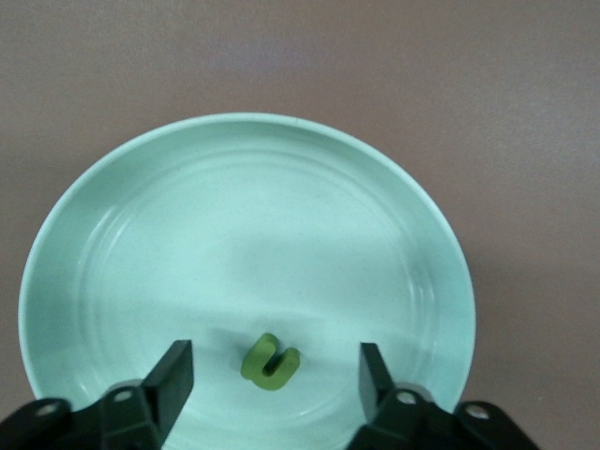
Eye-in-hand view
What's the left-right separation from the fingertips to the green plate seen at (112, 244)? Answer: 7.6 cm to the left
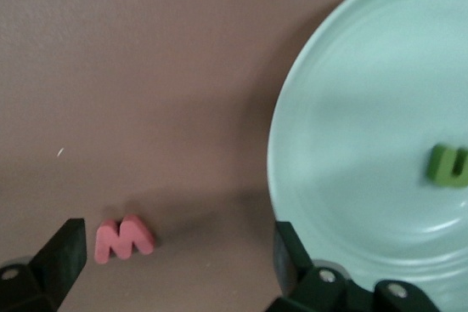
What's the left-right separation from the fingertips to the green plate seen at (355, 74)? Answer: 9.5 cm to the right
